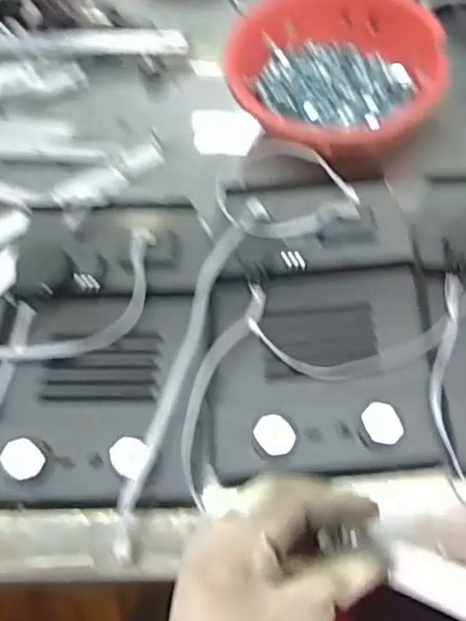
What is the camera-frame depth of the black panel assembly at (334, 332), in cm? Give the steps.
Opposite edges: (324, 184), (326, 476)
Real span across the view ≈ 20.3 cm
Apparent span = √((326 − 324)² + (476 − 184)²) = 292 px
Focal length ≈ 640 px
Depth = focal length × real span / apparent span = 640 × 20.3 / 292 = 44.5 cm
